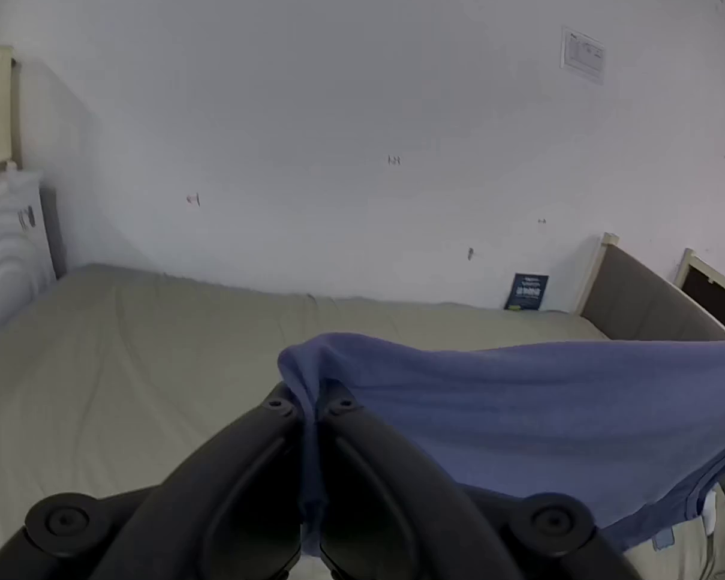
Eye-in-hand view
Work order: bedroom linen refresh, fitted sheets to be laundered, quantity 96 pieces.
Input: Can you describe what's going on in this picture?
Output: A dark gripper is holding up a piece of blue-purple fabric in front of a bed with a plain greenish-beige sheet. Behind the bed is a pale wall with a few small marks and a paper stuck on it. A padded grey headboard stands at the right, and a small dark booklet or box leans against the wall.
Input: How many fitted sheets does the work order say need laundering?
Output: The work order lists 96 pieces to be laundered.
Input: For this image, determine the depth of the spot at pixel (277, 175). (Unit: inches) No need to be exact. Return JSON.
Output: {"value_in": 40}
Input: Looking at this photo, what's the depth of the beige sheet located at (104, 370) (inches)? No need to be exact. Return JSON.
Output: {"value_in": 25}
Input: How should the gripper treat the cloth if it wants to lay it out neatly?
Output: Keep a gentle but firm hold on the edge and lower it slowly so it doesn't bunch up.
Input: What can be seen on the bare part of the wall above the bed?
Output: A few small dark scribbles
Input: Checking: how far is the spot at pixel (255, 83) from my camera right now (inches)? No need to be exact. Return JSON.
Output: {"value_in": 34}
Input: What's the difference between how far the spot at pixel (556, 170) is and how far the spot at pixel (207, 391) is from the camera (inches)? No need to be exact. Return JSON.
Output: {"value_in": 16}
